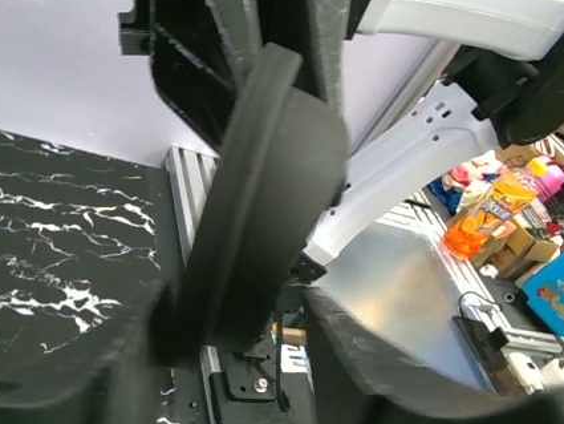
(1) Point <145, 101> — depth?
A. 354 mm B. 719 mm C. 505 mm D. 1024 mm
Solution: B.
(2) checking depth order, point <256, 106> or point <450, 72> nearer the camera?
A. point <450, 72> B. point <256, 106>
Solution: B.
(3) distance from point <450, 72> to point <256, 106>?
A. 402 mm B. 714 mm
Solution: A.
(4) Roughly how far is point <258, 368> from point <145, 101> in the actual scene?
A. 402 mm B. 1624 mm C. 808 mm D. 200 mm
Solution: A.
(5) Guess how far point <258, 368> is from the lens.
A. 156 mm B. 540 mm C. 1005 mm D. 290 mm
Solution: B.
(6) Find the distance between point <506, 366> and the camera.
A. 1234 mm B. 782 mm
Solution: B.
